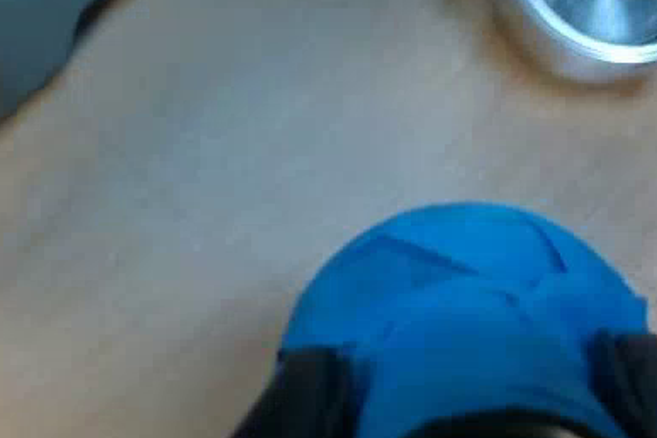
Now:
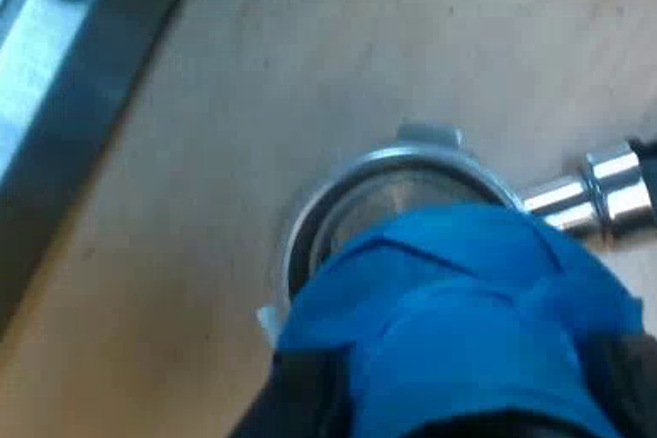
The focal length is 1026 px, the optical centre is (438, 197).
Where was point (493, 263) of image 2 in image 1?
moved
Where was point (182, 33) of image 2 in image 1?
out of view
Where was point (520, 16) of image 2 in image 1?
out of view
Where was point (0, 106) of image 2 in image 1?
out of view
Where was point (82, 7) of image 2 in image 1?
out of view
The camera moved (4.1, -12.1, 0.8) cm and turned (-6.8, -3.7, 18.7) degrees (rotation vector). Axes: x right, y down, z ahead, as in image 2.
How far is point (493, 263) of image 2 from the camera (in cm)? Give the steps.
In image 1: it moved, so can't triangulate
Estimated depth ≈ 12.5 cm
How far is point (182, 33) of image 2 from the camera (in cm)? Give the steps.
In image 1: out of view, so can't triangulate
Estimated depth ≈ 26.6 cm
